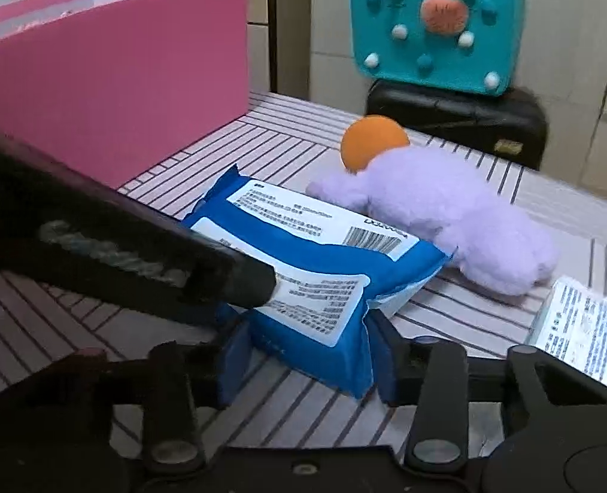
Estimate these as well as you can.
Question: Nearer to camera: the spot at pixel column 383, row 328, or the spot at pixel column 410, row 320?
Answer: The spot at pixel column 383, row 328

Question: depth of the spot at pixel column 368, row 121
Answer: About 0.251 meters

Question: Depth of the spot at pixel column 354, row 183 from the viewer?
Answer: About 0.210 meters

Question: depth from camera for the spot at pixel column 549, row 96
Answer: About 0.833 meters

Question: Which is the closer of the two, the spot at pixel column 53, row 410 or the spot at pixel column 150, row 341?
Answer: The spot at pixel column 53, row 410

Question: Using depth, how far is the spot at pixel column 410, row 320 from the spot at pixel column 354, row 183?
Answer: About 0.070 meters

